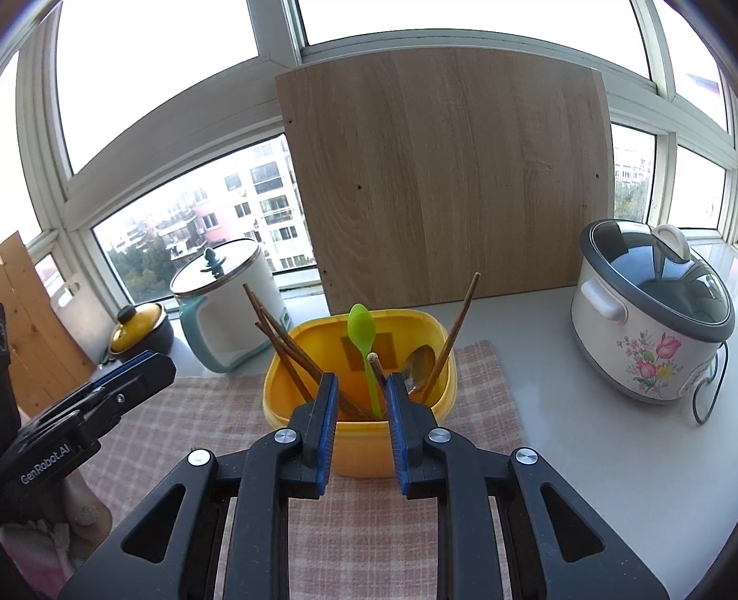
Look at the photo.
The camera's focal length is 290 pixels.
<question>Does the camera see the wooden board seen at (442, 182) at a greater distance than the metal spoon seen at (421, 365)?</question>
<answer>Yep</answer>
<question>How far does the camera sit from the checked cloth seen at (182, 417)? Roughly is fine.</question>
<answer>~35 centimetres</answer>
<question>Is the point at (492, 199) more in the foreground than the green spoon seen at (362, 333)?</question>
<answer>Nope</answer>
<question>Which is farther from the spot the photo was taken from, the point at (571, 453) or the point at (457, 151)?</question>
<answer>The point at (457, 151)</answer>
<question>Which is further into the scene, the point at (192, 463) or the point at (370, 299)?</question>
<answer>The point at (370, 299)</answer>
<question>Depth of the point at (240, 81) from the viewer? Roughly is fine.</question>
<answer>~32 centimetres</answer>
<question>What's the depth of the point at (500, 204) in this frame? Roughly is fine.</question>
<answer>~39 centimetres</answer>
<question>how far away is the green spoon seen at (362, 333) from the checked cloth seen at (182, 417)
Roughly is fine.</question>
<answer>~34 centimetres</answer>
